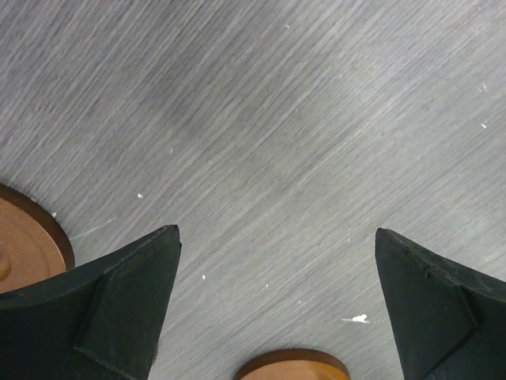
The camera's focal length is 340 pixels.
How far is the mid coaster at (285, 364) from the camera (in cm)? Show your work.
True size ≈ 8.4 cm
Opposite edges: (245, 364), (343, 364)
Apparent size = 343 − 245 = 98 px
Distance from the camera = focal length × true size ÷ apparent size = 340 × 8.4 ÷ 98 = 29.1 cm
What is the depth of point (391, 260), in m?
0.127
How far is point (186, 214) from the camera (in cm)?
21.7
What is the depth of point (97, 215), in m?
0.213
